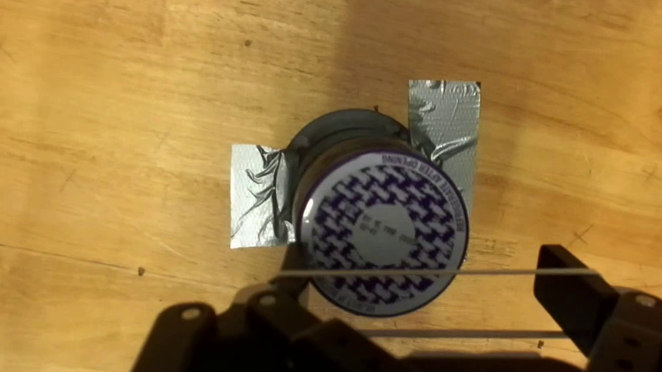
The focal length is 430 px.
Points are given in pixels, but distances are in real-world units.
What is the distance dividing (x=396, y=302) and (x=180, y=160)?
0.609 feet

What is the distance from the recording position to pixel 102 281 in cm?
29.7

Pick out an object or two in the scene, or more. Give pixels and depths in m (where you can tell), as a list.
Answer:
- rubber band [499,272]
- purple-and-white patterned lid [385,236]: 0.159 m

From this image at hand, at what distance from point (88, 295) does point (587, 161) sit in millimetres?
356

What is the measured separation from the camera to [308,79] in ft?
0.926

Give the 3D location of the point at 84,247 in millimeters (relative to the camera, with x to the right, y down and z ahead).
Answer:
(-165, 41, 293)

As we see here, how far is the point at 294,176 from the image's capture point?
0.289 metres

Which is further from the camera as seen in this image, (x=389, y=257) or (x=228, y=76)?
(x=228, y=76)

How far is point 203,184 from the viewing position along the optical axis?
290 millimetres

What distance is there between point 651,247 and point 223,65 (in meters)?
0.326

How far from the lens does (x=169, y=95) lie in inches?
11.07

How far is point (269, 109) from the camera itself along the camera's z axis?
0.284 metres

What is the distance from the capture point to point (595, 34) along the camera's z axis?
0.282 metres

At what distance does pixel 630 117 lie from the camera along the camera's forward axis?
29.0 centimetres

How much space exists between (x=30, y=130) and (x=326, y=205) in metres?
0.231

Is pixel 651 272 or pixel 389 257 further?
pixel 651 272

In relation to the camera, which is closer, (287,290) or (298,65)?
(287,290)

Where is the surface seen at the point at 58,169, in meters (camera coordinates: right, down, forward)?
(-0.177, -0.011, 0.285)
